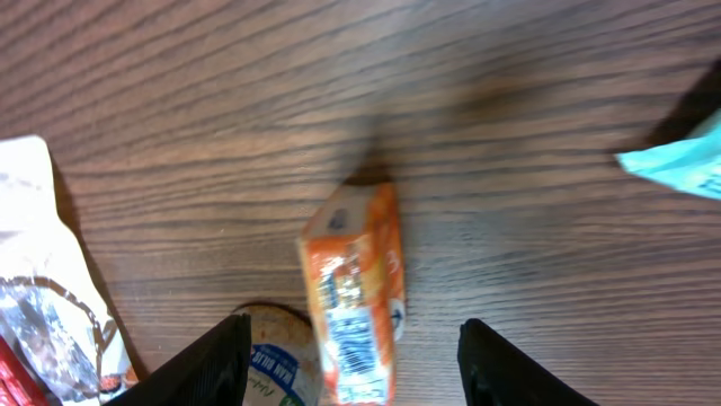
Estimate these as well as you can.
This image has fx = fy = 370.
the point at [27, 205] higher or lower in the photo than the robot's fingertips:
Higher.
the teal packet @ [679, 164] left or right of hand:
Right.
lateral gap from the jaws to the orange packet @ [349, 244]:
Left by 0.1 inches.
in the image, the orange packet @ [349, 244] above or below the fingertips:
Above.
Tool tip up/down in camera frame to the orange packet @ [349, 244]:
Up.
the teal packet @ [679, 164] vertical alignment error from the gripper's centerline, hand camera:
Up by 1.4 inches.
